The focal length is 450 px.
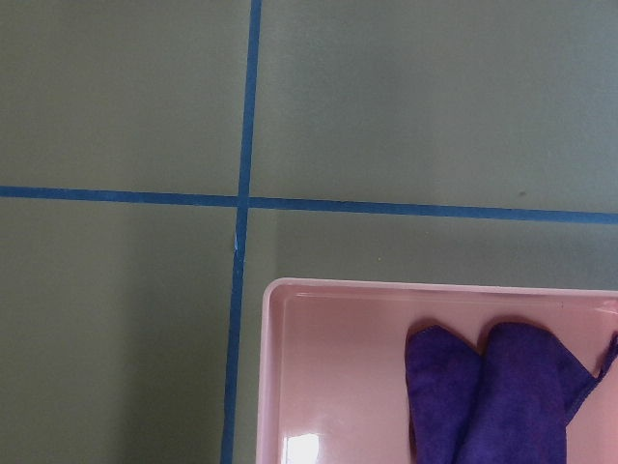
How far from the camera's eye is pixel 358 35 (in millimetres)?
438

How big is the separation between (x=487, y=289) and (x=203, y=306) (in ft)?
0.779

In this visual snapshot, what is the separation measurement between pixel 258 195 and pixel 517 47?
0.293 meters

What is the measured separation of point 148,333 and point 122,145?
175 millimetres

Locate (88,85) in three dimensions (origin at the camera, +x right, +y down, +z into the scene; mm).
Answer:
(-211, -138, 425)

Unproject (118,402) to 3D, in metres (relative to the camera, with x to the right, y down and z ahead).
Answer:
(-0.166, 0.149, 0.386)

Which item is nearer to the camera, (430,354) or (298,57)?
(430,354)

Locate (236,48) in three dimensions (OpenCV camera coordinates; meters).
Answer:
(-0.072, -0.176, 0.433)

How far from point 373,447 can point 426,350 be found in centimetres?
9.5

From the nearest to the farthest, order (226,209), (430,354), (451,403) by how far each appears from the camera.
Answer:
(451,403)
(430,354)
(226,209)

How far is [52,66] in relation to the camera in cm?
42.7

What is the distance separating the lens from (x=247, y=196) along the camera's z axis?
41.4cm

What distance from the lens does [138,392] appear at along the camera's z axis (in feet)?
1.271

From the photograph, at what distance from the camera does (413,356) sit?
1.247ft

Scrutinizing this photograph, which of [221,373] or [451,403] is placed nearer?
[451,403]

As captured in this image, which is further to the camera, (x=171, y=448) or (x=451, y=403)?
(x=171, y=448)

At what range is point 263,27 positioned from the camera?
437mm

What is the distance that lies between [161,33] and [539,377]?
46.3 cm

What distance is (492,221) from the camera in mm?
415

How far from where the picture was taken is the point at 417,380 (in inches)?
14.59

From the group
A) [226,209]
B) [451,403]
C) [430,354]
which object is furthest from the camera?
[226,209]

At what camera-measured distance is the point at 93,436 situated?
1.252 ft

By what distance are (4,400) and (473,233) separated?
0.441 m
